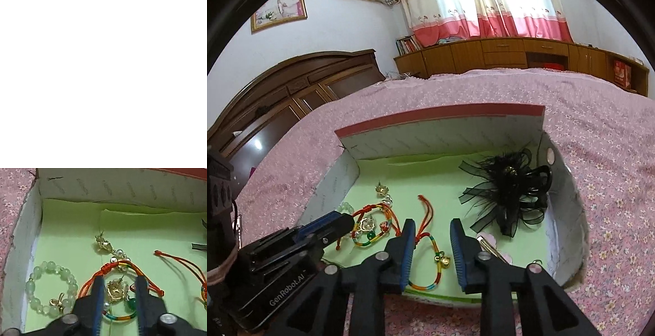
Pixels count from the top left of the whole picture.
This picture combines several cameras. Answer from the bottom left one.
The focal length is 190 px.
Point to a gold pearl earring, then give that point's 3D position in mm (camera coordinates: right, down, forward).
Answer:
(103, 243), at (1, -9, 195)

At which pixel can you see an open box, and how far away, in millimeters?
(137,186), 196 millimeters

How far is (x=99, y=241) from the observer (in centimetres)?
19.3

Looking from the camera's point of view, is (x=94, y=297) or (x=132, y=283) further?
(x=132, y=283)

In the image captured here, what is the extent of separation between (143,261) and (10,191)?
0.681ft

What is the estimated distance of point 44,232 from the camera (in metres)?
0.200

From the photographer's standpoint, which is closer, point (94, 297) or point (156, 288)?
point (94, 297)

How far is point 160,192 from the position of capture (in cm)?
20.3

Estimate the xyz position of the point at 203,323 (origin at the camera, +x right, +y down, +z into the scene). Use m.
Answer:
(0.089, 0.068, 0.149)

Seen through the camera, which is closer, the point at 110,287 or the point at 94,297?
the point at 94,297

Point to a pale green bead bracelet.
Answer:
[50, 289]

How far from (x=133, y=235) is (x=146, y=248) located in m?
0.022

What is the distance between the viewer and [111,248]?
0.194 metres

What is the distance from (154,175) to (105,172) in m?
0.052

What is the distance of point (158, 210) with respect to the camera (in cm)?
21.9

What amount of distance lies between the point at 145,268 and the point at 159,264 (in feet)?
0.056

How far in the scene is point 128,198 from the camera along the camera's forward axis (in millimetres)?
209

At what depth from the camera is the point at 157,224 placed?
0.718ft

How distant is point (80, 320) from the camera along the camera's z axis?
8.1 cm

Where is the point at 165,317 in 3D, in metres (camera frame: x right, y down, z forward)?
(0.027, 0.029, 0.078)

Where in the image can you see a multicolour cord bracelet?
[117,269]
